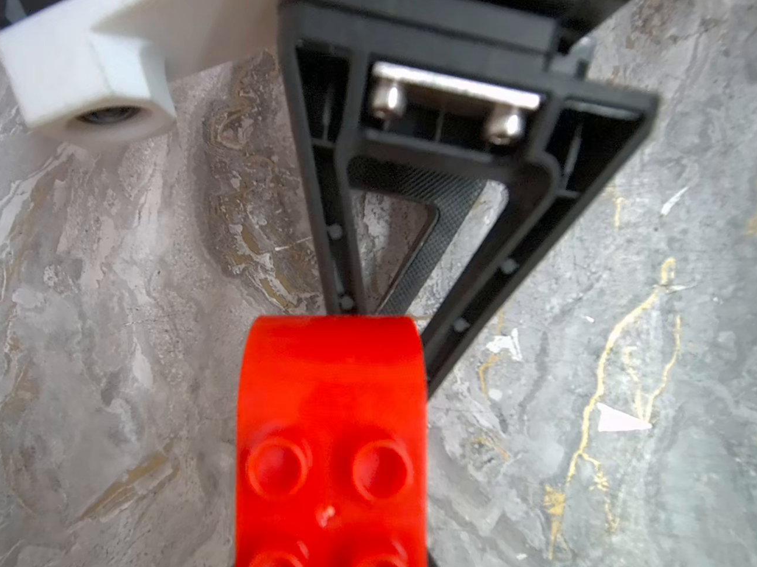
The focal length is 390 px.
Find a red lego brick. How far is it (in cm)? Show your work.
Pixel: (363, 563)
Opposite edges: (237, 475), (425, 475)
Apparent size = 425 - 237 = 188 px
Real size ≈ 3.1 cm
Depth = focal length · real size / apparent size = 390 · 3.1 / 188 = 6.4 cm
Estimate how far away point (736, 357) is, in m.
0.146
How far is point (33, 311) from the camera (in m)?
0.184
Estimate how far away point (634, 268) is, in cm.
15.3
